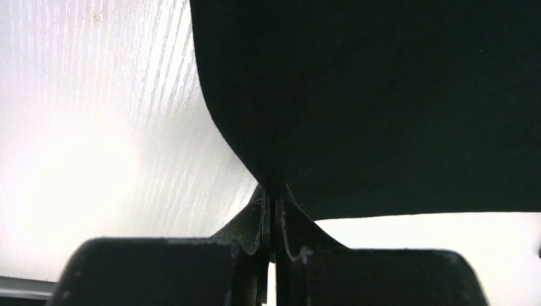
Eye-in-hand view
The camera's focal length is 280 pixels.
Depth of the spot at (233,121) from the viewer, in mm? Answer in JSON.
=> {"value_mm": 155}
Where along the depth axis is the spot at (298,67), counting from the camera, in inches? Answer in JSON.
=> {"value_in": 5.6}
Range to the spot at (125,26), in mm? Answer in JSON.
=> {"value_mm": 125}
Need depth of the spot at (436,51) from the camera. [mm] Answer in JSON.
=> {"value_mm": 143}
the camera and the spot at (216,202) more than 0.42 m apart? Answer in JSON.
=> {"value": false}
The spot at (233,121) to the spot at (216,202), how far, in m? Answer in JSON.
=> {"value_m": 0.068}
